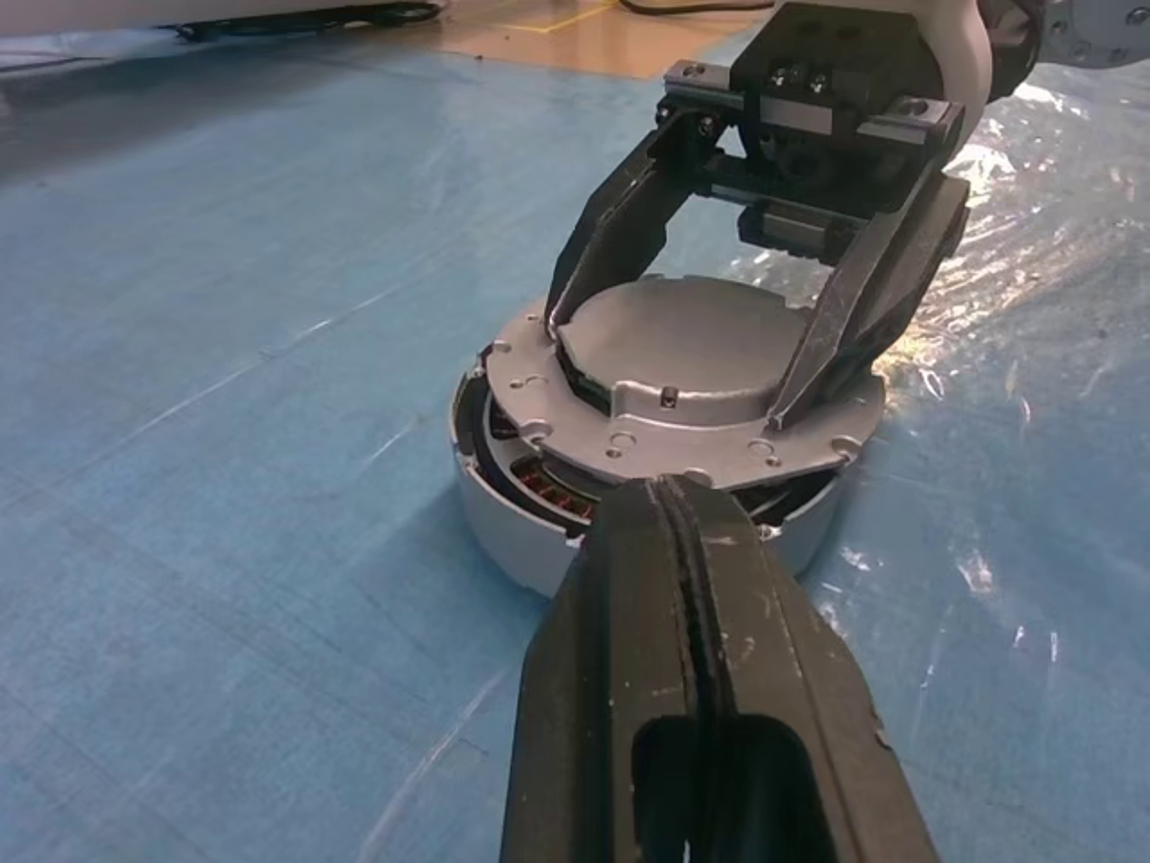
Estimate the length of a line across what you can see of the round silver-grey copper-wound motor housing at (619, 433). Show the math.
Physical size ~ 9.2 cm
Endpoints: (455, 448), (881, 411)
Apparent size = sqrt((881 - 455)**2 + (448 - 411)**2) = 428 px
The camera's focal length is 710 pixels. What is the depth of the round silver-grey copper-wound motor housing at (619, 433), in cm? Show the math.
Distance from the camera = focal length * physical size / apparent size = 710 * 9.2 / 428 = 15.3 cm
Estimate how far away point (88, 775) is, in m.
0.136
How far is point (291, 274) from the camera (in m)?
0.293
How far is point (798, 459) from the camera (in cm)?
14.0
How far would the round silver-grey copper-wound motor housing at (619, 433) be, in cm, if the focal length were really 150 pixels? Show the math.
Distance from the camera = focal length * physical size / apparent size = 150 * 9.2 / 428 = 3.2 cm
